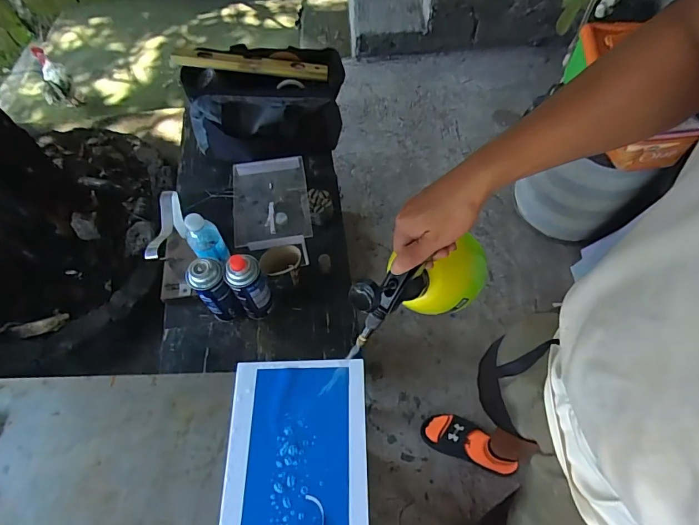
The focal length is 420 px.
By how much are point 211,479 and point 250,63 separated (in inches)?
35.70

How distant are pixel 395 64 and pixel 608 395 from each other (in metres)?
2.128

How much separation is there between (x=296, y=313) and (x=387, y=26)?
1.829 m

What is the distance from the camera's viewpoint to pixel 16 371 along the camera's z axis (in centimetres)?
133.5

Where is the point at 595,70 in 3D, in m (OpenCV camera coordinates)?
(0.233, -0.182, 0.398)

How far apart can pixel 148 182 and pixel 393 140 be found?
41.65 inches

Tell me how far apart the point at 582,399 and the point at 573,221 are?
124.0 centimetres

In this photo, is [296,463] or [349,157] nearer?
[296,463]

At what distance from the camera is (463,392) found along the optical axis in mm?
1354

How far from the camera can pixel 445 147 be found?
1.845 metres

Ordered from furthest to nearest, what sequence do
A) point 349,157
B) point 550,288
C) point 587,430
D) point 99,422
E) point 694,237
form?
point 349,157 → point 550,288 → point 99,422 → point 587,430 → point 694,237

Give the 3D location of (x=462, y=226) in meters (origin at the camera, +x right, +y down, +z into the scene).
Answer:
(0.115, -0.037, 0.429)

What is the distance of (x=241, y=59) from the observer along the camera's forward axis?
3.381ft

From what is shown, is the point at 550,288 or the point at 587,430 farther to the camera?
the point at 550,288

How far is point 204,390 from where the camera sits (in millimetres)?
658

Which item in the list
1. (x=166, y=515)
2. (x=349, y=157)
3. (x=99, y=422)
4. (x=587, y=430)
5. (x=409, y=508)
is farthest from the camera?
(x=349, y=157)

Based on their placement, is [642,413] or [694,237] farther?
[642,413]

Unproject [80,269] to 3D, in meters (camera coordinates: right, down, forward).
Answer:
(-0.992, 0.026, 1.550)

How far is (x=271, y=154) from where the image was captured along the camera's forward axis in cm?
105.7

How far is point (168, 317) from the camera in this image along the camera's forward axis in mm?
903

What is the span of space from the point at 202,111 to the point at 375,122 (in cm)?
111.3

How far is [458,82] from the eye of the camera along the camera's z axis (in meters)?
2.090

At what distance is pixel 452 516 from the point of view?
1189 mm
